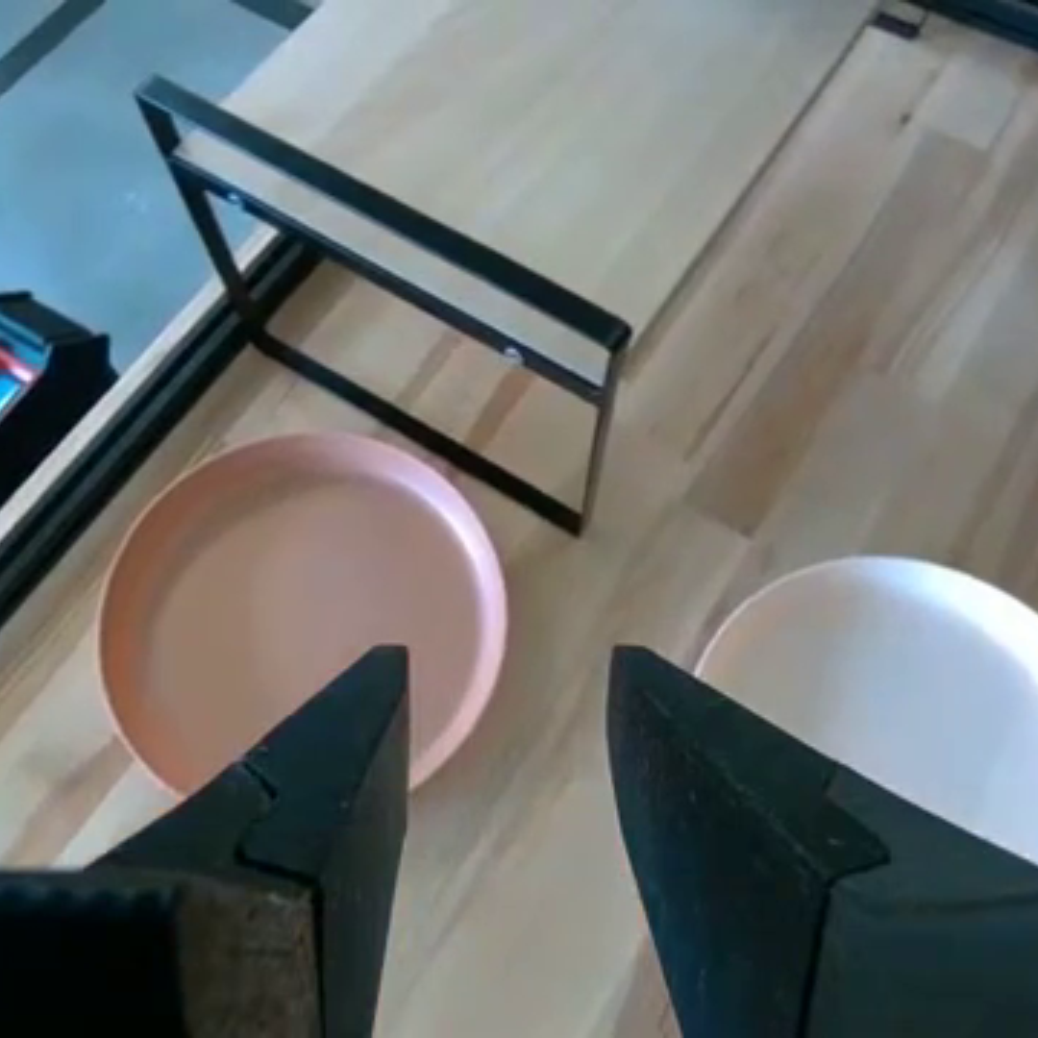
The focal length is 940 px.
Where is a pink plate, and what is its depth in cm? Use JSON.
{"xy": [304, 557], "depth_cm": 45.2}
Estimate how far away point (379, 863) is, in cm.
8.1
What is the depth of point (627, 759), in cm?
9.7
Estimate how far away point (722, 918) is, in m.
0.076
